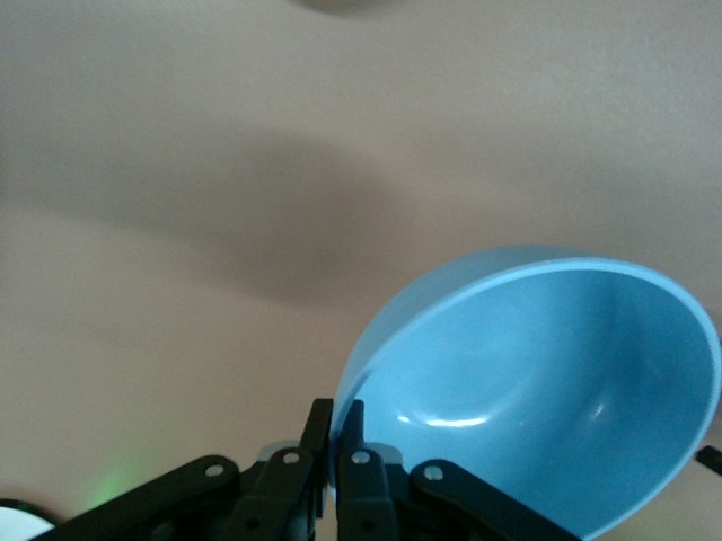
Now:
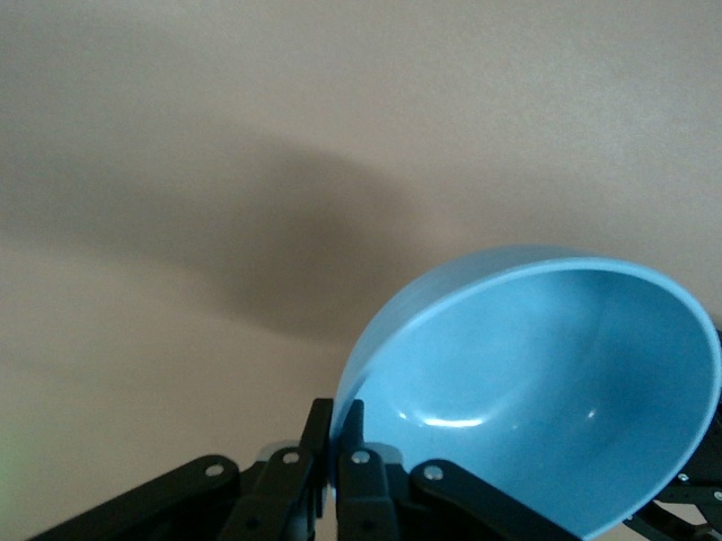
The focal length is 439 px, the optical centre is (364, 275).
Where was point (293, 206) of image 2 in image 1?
[385, 267]
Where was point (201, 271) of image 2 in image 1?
[312, 319]
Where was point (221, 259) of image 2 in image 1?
[328, 310]
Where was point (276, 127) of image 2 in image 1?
[371, 210]
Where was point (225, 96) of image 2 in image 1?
[330, 190]
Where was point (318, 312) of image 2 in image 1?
hidden
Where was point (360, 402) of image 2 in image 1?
on the gripper
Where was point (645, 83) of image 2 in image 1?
[676, 151]
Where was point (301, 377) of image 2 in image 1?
hidden
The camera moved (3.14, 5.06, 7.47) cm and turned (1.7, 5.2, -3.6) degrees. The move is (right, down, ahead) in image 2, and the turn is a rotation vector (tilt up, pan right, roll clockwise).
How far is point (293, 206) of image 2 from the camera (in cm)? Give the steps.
Match in image 1: (385, 267)
Lens distortion: small
With the camera's turn undone = (385, 267) rotated by (-1.7, -5.2, 3.6) degrees = (345, 280)
Disparity in y = 280 − 206 = 74 px
Pixels from centre = 280 − 275 = 5 px
Depth = (focal length × move down − pixels from centre × move ahead) ÷ disparity = (439 × 5.06 − 5 × 7.47) ÷ 74 = (2221.34 − 37.35) ÷ 74 = 2183.99 ÷ 74 = 29.5 cm
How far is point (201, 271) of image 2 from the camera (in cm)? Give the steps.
Match in image 1: (312, 319)
Lens distortion: small
With the camera's turn undone = (312, 319) rotated by (-1.7, -5.2, 3.6) degrees = (268, 328)
Disparity in x = 268 − 201 = 67 px
Pixels from centre = 268 − 364 = -96 px
Depth = (focal length × move right − pixels from centre × move ahead) ÷ disparity = (439 × 3.14 − (-96) × 7.47) ÷ 67 = (1378.46 − (-717.12)) ÷ 67 = 2095.58 ÷ 67 = 31.3 cm
